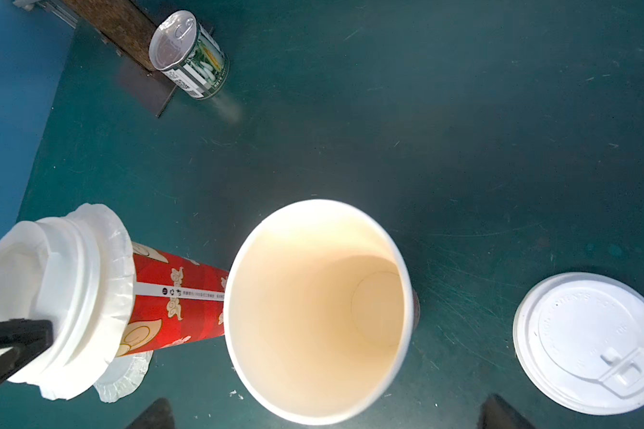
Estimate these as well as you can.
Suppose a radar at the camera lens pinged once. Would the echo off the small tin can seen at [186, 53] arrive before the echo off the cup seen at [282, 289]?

no

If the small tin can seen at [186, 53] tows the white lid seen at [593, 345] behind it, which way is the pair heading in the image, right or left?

left

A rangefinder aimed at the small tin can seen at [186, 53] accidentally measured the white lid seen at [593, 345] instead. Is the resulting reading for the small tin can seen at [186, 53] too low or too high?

too low

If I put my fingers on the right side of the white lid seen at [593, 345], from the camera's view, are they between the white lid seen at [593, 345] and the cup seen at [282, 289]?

no

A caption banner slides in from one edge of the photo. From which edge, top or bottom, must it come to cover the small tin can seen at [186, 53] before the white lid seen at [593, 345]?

top

